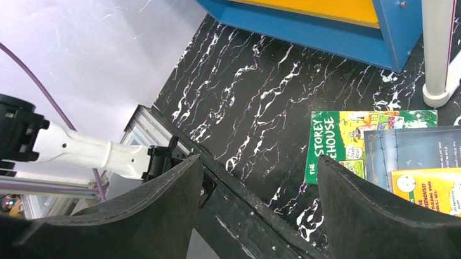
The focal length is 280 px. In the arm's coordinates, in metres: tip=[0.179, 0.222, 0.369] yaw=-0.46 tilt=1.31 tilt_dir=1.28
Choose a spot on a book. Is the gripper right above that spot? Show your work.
Book: at (339, 127)
Where the gripper would land: (376, 209)
Offset right in the image ≈ -0.033 m
Offset up in the image ≈ 0.137 m
Image right, in the arm's axes = (cos(yaw), sin(yaw)) = (cos(-0.46), sin(-0.46)) = (0.896, -0.444)
Image up, in the arm's axes = (-sin(yaw), cos(yaw)) = (0.444, 0.896)
Move = offset right × image right + offset up × image up = -0.033 × (0.896, -0.444) + 0.137 × (0.444, 0.896) = (0.031, 0.137) m
Goal = tip + move = (0.179, 0.222) + (0.031, 0.137) = (0.210, 0.359) m
Length of the move = √(0.031² + 0.137²) = 0.140 m
Lined up (within 0.02 m)? 0.140 ≥ 0.02, so no
